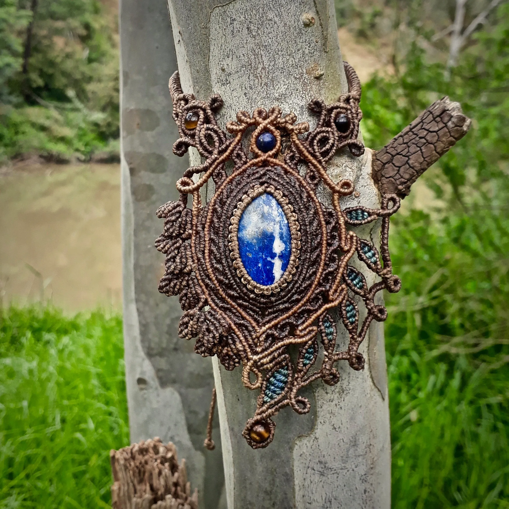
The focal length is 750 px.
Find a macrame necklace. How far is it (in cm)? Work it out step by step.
Location: (272, 248)
Edge pixels: (259, 108), (272, 438)
Size in the image = sqrt((272 - 259)**2 + (438 - 108)**2) = 330 px
True size ~ 12.6 cm
Distance from the camera = focal length * true size / size in the image = 750 * 12.6 / 330 = 28.6 cm
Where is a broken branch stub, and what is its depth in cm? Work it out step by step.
Location: (418, 146)
Edge pixels: (376, 186), (460, 107)
Size in the image = sqrt((460 - 376)**2 + (186 - 107)**2) = 115 px
True size ~ 4.4 cm
Distance from the camera = focal length * true size / size in the image = 750 * 4.4 / 115 = 28.7 cm
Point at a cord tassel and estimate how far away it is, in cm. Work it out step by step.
Location: (209, 424)
Edge pixels: (209, 450), (214, 387)
Size in the image = sqrt((214 - 209)**2 + (450 - 387)**2) = 63 px
True size ~ 2.9 cm
Distance from the camera = focal length * true size / size in the image = 750 * 2.9 / 63 = 34.5 cm
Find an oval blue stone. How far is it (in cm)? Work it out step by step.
Location: (264, 239)
Edge pixels: (262, 195), (266, 285)
Size in the image = sqrt((266 - 262)**2 + (285 - 195)**2) = 90 px
True size ~ 3.5 cm
Distance from the camera = focal length * true size / size in the image = 750 * 3.5 / 90 = 29.2 cm
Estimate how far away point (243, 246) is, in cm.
29.2
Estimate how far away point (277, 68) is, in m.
0.27
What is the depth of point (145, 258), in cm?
40.7
